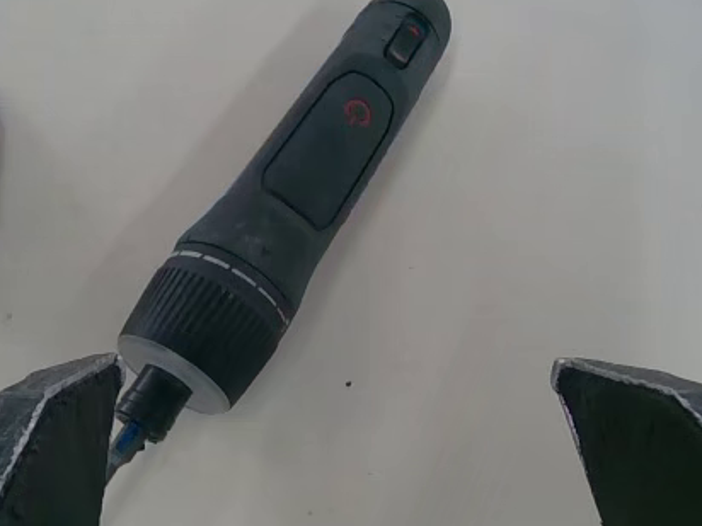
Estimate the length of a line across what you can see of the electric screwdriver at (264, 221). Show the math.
Actual size ≈ 3.2 cm
Edges: (224, 194), (319, 258)
Size in pixels = √((319 - 224)² + (258 - 194)²) = 115 px
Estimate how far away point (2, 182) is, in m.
0.205
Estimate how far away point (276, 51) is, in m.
0.246
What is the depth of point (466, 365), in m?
0.190
